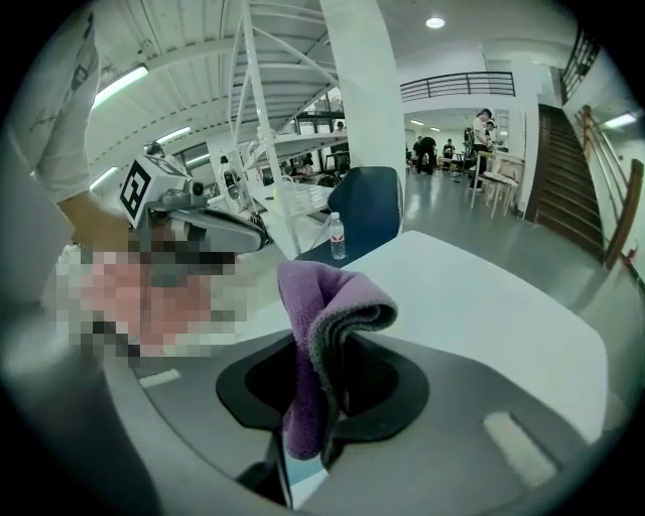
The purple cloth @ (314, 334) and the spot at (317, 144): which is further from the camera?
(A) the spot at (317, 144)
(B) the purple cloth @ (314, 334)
A
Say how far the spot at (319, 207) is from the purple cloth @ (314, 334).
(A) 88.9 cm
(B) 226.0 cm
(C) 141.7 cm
A
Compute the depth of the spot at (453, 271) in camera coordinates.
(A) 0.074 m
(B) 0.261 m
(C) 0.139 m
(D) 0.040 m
B
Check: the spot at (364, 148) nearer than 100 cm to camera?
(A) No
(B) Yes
B
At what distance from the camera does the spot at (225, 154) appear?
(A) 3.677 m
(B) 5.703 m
A
